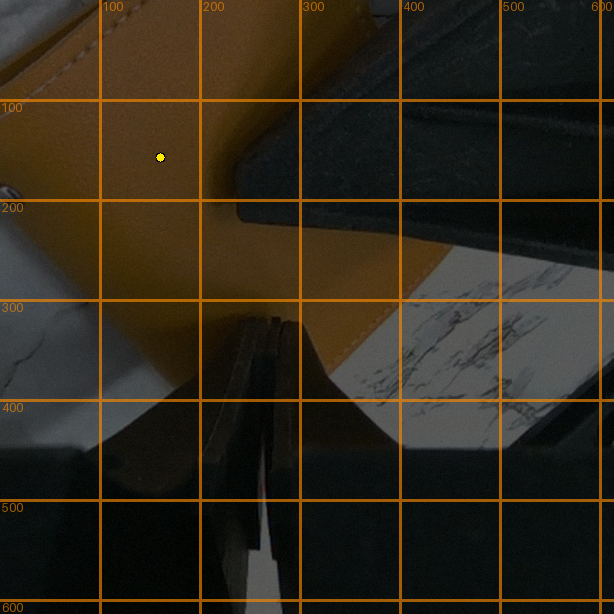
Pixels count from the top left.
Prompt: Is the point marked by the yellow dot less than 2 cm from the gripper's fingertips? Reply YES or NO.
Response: NO

